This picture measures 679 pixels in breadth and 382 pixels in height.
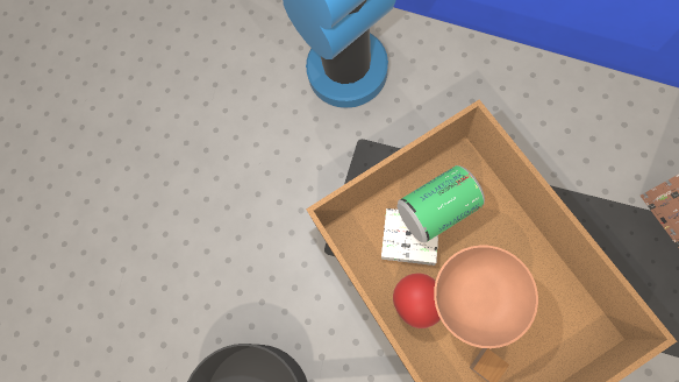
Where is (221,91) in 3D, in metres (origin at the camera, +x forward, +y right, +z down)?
(0.926, -0.216, -0.181)

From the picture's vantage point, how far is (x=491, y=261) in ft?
2.405

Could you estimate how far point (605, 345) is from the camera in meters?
0.756

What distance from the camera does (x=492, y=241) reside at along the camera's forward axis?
31.88 inches

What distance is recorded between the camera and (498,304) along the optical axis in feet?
2.401

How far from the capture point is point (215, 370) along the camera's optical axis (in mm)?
787

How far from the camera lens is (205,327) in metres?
0.811

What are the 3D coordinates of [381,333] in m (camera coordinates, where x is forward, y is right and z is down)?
(0.788, 0.065, 0.220)

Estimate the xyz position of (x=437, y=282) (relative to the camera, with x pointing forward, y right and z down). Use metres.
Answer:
(0.707, 0.135, 0.126)

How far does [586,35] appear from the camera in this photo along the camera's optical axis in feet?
3.722

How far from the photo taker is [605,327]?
0.762 m

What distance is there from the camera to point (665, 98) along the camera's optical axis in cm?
85.5
